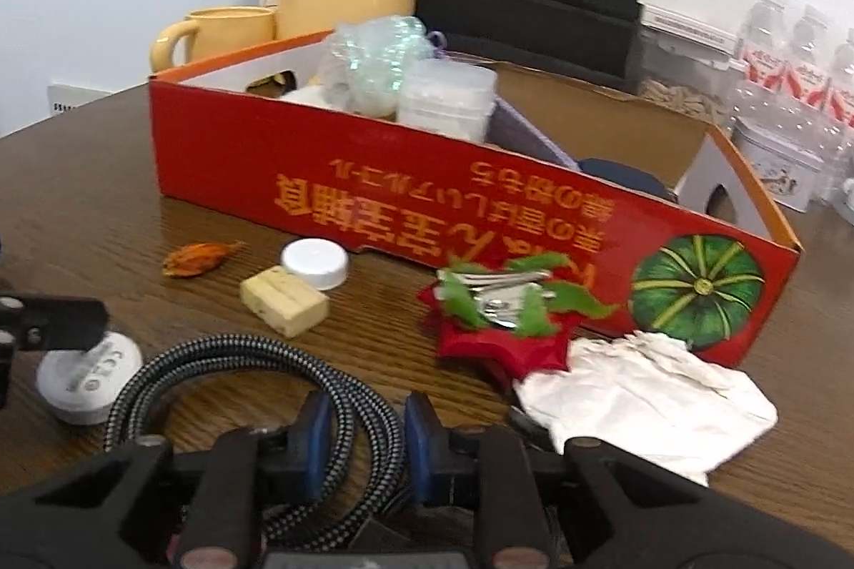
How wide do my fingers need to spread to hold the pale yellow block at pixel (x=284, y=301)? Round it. The pale yellow block at pixel (x=284, y=301): about 2 cm.
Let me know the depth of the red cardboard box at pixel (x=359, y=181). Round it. About 24 cm from the camera.
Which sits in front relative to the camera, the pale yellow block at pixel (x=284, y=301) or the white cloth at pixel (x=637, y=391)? That would be the white cloth.
